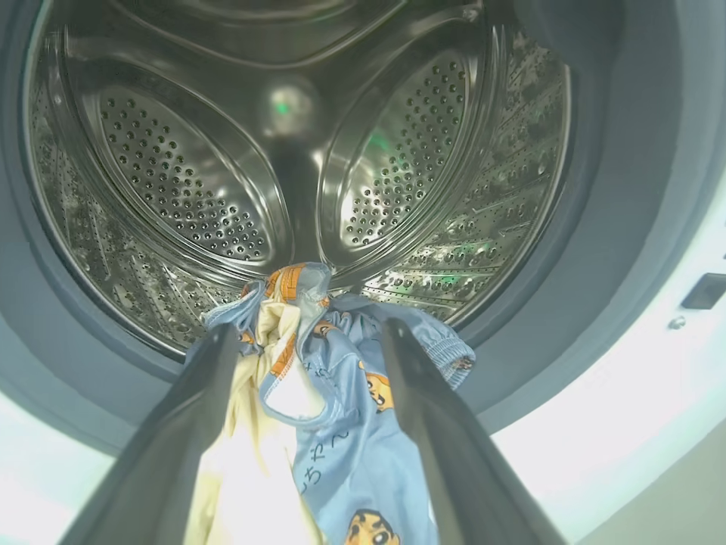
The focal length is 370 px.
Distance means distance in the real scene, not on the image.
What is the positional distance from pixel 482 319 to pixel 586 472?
0.135 m

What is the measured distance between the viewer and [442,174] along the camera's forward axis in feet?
1.731

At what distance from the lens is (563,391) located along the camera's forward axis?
248 millimetres

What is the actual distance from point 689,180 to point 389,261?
40.7cm

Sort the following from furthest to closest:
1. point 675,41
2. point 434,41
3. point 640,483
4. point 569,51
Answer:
point 434,41
point 640,483
point 569,51
point 675,41

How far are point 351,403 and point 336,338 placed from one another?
4.8cm

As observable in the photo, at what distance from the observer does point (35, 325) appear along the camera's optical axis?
0.149 meters

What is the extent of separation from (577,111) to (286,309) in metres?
0.216

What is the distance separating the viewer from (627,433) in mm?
264

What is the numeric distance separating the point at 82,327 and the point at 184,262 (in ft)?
0.981

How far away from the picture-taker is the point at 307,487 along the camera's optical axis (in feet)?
0.614

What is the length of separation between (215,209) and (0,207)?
35.7 centimetres

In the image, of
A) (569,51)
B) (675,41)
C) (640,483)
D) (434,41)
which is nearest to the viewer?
(675,41)

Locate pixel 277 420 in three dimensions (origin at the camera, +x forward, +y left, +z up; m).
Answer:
(0.205, 0.049, -0.085)

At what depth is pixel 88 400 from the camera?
0.538 ft

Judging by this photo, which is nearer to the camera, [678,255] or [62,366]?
[62,366]

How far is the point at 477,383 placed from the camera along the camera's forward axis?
25.1 centimetres

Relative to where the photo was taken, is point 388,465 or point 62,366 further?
point 388,465

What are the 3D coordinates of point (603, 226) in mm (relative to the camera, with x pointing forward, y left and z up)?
(201, -120, 23)

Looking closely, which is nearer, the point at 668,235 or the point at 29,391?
the point at 29,391

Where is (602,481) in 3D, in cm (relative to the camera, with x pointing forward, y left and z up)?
(29.6, -18.5, -16.2)

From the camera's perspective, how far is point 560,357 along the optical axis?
22.5 centimetres

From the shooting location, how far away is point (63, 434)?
16.7 cm
